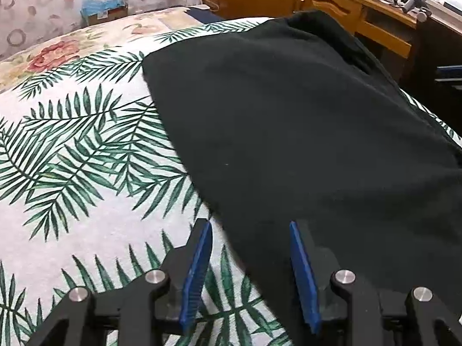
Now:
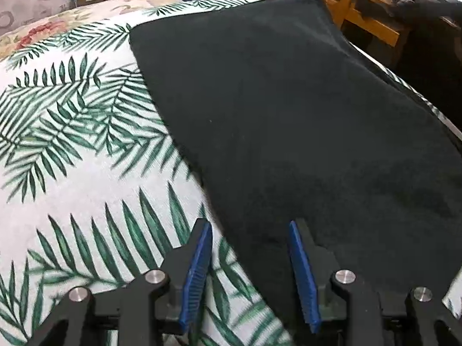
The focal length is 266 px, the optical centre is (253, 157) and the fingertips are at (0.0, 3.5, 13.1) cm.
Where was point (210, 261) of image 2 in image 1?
[233, 300]
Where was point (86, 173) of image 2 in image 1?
[108, 212]
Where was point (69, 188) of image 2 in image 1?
[92, 228]
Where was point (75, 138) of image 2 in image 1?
[94, 177]
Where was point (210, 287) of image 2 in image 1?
[233, 324]
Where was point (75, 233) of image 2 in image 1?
[100, 273]
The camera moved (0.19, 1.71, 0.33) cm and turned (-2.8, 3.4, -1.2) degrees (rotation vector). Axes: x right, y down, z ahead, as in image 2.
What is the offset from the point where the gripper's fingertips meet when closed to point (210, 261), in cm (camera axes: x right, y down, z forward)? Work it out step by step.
Same point in image 1: (233, 300)
Lens distortion: too large to triangulate
Depth ≈ 12.8 cm
Right of the camera ≈ -2.2 cm
Down from the camera ≈ 5.3 cm
Offset = (right, down, depth) − fingertips = (-2.2, 5.3, 12.8) − (0.0, 3.5, 13.1) = (-2.2, 1.8, -0.3) cm
Between the fingers? maybe
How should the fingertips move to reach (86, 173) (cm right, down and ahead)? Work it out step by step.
Same point in image 1: (108, 212)
Lens distortion: too large to triangulate
Depth ≈ 14.5 cm
Right of the camera ≈ -10.6 cm
Down from the camera ≈ 1.0 cm
Offset = (right, down, depth) − fingertips = (-10.6, 1.0, 14.5) − (0.0, 3.5, 13.1) = (-10.6, -2.5, 1.4) cm
Between the fingers? no
